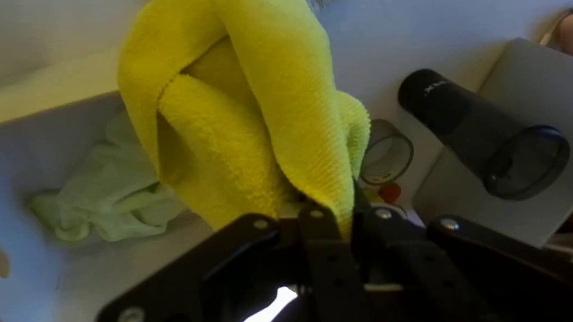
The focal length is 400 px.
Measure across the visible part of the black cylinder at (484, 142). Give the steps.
Physical size: about 21.3 cm
Edge pixels: (399, 103), (557, 177)
Apparent size = sqrt((557 - 399)^2 + (177 - 103)^2) = 174 px
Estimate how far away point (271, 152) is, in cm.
15.5
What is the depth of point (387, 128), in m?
0.580
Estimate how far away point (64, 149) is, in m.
0.510
